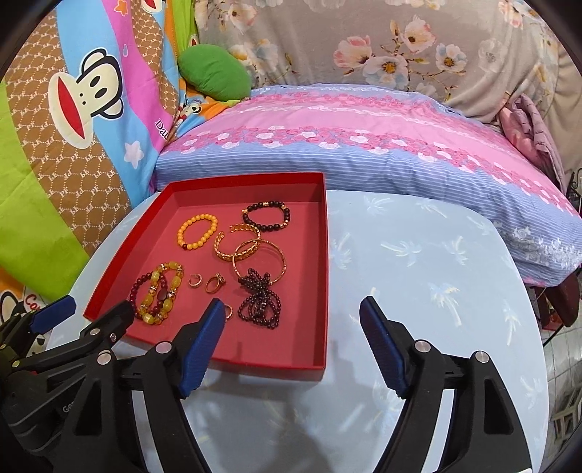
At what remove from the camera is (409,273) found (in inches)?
8.53

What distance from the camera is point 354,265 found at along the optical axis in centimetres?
23.2

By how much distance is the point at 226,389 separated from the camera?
15.2 centimetres

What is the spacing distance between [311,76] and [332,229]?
0.963 m

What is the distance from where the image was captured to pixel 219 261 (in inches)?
9.84

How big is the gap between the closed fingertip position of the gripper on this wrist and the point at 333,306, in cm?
8.3

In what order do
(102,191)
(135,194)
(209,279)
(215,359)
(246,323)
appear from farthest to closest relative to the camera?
(135,194) → (102,191) → (209,279) → (246,323) → (215,359)

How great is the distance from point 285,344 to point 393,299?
0.110 m

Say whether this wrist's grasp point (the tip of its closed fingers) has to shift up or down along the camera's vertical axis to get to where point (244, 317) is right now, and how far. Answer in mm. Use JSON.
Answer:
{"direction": "down", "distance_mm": 30}

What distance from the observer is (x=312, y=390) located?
0.491 ft

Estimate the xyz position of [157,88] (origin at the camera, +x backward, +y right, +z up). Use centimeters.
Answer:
(-39.3, -34.2, 39.6)

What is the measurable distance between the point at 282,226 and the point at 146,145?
1.240 feet

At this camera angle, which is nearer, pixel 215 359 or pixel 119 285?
pixel 215 359

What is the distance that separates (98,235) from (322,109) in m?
0.646

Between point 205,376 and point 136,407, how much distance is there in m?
0.086

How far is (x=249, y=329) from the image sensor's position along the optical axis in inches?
7.51

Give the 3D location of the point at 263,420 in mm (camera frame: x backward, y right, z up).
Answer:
(-133, -22, -135)

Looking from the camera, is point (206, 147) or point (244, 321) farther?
point (206, 147)

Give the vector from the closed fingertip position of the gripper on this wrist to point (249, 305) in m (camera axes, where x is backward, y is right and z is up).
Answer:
(-0.071, -0.041, -0.019)

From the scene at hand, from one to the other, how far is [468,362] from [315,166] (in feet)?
1.149

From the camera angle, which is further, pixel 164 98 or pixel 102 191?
pixel 164 98

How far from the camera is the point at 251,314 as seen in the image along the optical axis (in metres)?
0.194

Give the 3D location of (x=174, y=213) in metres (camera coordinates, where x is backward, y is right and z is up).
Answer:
(-0.323, -0.188, 0.049)

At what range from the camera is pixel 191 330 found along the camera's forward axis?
0.277 feet

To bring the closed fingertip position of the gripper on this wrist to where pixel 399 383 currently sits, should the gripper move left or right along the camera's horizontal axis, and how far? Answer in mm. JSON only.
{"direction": "right", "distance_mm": 36}

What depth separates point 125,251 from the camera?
21.9 centimetres

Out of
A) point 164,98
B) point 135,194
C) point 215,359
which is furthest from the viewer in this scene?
point 164,98
